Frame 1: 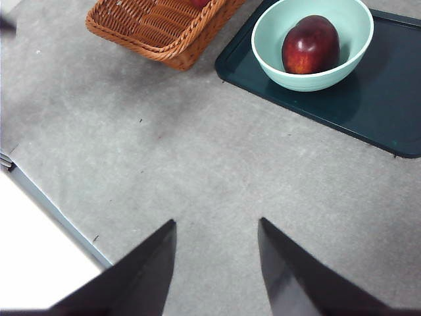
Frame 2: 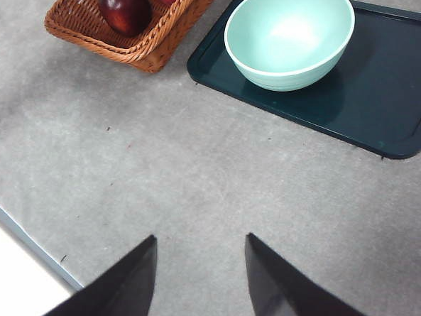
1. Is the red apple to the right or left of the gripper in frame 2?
left
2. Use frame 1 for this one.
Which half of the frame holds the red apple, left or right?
right
